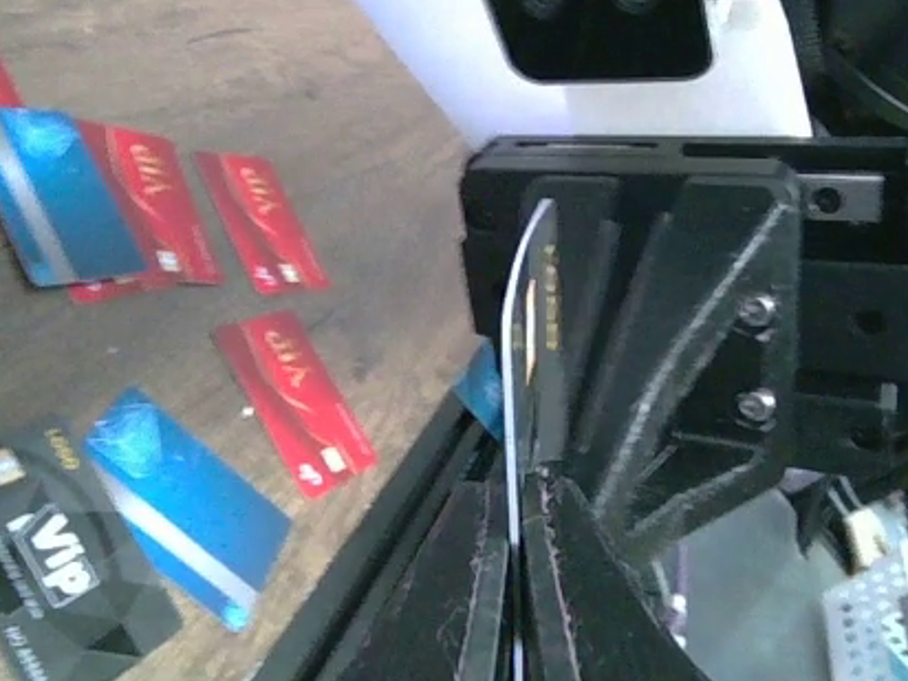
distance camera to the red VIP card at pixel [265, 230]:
0.45 metres
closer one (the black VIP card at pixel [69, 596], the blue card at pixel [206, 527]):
the black VIP card
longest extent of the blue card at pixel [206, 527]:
0.08 metres
